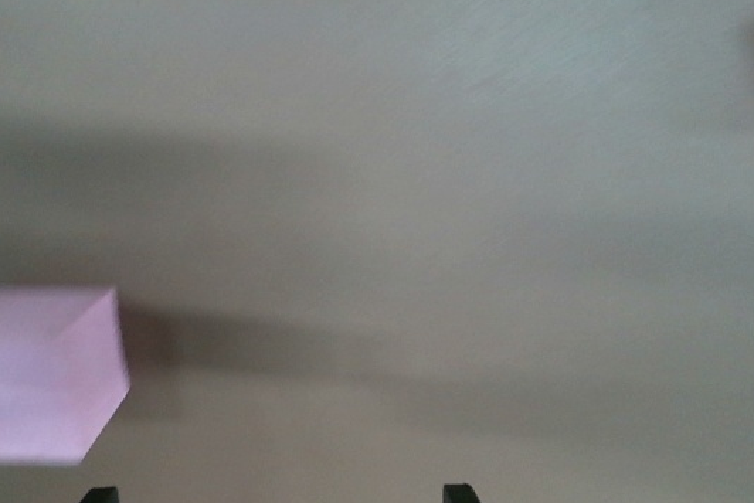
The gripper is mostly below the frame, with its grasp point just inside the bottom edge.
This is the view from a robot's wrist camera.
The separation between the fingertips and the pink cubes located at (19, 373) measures 129 mm.
